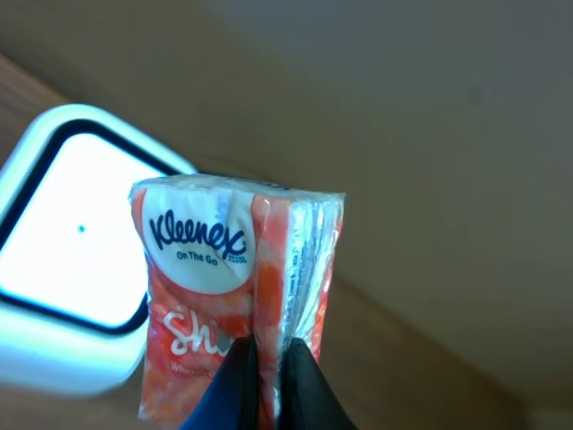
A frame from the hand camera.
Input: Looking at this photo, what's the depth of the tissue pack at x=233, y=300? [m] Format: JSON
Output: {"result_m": 0.092}
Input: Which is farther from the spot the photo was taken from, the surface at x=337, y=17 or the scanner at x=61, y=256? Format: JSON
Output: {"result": "surface at x=337, y=17"}
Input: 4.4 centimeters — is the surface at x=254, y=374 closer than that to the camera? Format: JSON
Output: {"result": false}
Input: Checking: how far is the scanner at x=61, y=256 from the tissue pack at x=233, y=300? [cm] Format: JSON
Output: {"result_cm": 10.6}
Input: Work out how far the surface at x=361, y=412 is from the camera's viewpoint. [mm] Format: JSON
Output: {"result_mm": 374}
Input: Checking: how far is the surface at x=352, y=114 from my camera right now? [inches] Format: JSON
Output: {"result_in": 9.3}
